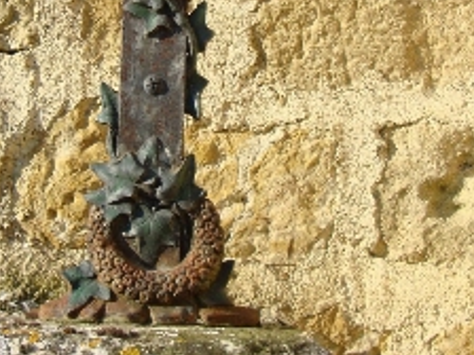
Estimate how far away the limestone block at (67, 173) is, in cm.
195.0
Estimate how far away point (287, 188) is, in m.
1.965
